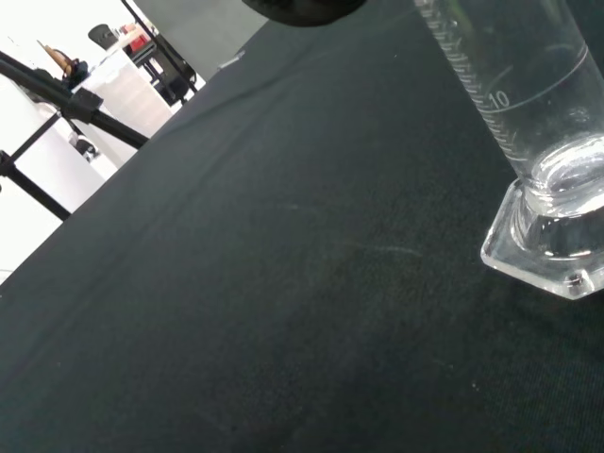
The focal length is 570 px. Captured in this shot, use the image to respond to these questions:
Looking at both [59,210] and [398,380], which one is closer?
[398,380]

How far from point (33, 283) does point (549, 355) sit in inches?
18.01

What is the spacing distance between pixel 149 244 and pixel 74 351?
0.090m

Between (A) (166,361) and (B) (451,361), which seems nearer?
(B) (451,361)

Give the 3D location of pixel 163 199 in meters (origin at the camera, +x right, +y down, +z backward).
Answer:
(-0.110, -0.022, -0.453)

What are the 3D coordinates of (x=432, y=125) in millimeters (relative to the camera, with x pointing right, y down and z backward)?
(60, -48, -272)

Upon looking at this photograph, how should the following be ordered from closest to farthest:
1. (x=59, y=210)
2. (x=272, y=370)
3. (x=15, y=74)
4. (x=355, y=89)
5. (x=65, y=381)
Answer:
(x=272, y=370) < (x=65, y=381) < (x=355, y=89) < (x=15, y=74) < (x=59, y=210)

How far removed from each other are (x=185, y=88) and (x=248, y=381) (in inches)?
133.74

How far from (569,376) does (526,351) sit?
1.3 cm

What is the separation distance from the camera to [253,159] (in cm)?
39.7

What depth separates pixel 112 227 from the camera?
0.480 m

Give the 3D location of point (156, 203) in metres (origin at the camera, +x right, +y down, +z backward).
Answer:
(-0.118, -0.019, -0.459)

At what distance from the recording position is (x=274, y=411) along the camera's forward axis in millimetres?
183

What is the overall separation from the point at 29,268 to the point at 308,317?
0.426 metres

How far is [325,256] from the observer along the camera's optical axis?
23.7 cm

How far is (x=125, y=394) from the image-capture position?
249 millimetres

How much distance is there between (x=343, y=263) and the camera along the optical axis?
22.5cm

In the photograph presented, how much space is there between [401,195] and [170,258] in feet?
0.536

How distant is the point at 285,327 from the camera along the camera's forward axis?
215mm

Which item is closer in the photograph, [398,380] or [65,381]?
[398,380]

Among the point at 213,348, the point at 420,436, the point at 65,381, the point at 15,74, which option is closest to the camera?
the point at 420,436

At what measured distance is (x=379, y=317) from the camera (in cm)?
18.7

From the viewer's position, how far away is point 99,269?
411 mm
